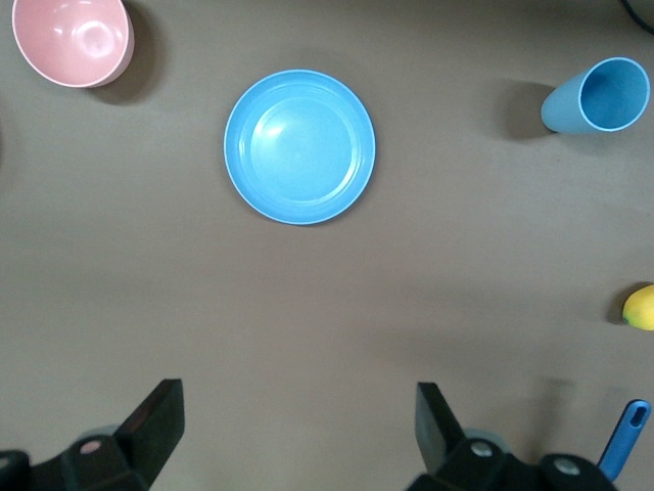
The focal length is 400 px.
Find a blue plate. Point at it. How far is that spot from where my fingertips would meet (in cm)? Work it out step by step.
Where the fingertips would meet: pixel (303, 391), depth ≈ 16.4 cm
Blue plate: pixel (299, 144), depth ≈ 53.5 cm
Forward = object depth − fingertip depth = 53.5 − 16.4 = 37.1 cm
Right of the fingertips ≈ -2.9 cm
Down from the fingertips ≈ -19.8 cm
Distance = √(forward² + right² + down²) = √(37.1² + (-2.9)² + (-19.8)²) = 42.2 cm
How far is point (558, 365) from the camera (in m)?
0.592
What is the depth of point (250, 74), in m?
0.527
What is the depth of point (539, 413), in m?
0.604
